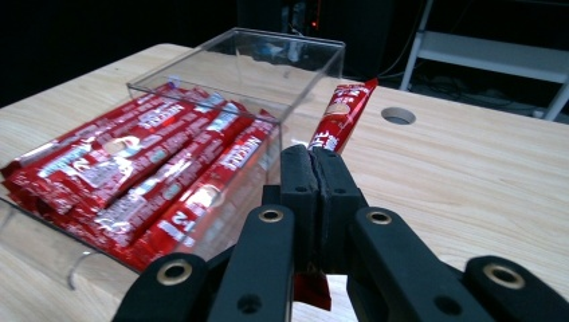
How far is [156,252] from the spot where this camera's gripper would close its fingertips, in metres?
0.098

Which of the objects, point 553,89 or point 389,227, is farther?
point 553,89

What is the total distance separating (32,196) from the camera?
7.13 inches

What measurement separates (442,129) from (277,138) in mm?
290

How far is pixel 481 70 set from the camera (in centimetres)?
178.5

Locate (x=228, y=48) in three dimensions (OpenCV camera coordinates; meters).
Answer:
(-0.073, -0.147, 0.384)

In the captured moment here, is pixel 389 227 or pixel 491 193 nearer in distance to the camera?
pixel 389 227

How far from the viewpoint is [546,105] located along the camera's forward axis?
5.488 ft

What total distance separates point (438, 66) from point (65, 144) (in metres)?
2.147

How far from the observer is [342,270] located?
0.270 feet

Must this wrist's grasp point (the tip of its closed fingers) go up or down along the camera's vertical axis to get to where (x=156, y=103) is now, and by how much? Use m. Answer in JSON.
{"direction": "up", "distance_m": 0.055}

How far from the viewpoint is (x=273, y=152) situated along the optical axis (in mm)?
235

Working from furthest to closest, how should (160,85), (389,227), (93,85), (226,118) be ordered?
1. (93,85)
2. (160,85)
3. (226,118)
4. (389,227)

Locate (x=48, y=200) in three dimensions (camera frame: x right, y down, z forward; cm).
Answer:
(-13.4, 2.3, 16.5)

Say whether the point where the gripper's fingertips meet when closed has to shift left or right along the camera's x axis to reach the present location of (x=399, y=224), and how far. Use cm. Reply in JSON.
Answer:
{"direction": "right", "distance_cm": 1.8}

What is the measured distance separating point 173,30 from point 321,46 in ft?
3.842

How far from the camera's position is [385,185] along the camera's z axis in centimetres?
32.2

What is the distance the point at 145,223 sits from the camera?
0.548 feet

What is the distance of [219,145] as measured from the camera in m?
0.216

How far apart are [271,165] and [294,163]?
0.146m

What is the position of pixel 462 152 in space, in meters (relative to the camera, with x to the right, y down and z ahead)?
(0.226, -0.011, 0.368)

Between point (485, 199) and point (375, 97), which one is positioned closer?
point (485, 199)

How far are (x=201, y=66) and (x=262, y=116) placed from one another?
0.156m

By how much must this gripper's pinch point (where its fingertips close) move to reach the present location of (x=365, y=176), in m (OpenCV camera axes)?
(0.084, 0.011, 0.220)

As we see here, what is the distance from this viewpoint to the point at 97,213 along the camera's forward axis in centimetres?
16.1

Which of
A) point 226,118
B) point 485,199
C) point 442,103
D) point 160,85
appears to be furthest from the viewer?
point 442,103

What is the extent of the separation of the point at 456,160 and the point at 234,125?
0.281 meters
